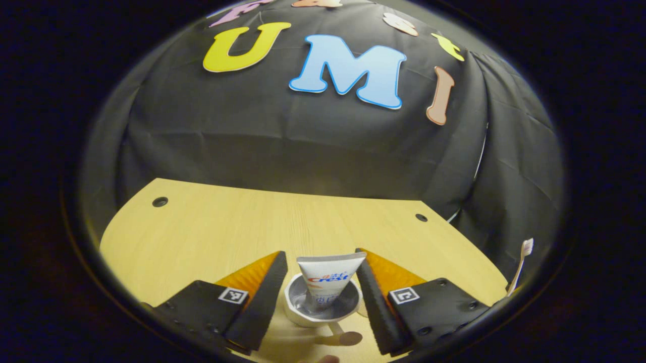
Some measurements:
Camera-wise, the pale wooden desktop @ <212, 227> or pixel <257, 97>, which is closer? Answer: pale wooden desktop @ <212, 227>
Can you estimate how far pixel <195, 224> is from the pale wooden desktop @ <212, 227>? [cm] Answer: 5.0
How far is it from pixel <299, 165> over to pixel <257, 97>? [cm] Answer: 28.3
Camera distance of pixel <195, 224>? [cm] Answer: 28.7
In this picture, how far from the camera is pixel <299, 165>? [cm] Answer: 51.1
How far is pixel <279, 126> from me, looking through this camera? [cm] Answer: 44.1
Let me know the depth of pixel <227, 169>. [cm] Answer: 47.2
